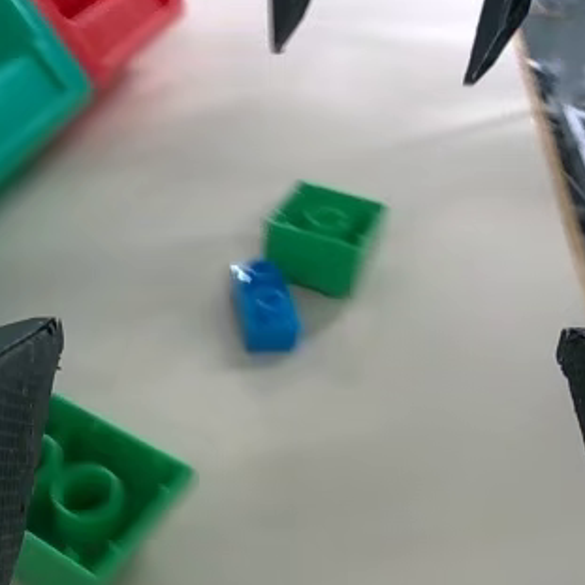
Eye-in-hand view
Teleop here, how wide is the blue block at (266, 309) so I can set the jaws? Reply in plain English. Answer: The estimated width of the blue block at (266, 309) is 1.7 centimetres.
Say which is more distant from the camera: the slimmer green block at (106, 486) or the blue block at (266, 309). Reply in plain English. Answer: Comparing the slimmer green block at (106, 486) with the blue block at (266, 309), the object at greater depth is the blue block.
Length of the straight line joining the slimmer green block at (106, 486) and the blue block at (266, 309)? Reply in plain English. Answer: The distance from the slimmer green block at (106, 486) to the blue block at (266, 309) is 8.3 centimetres.
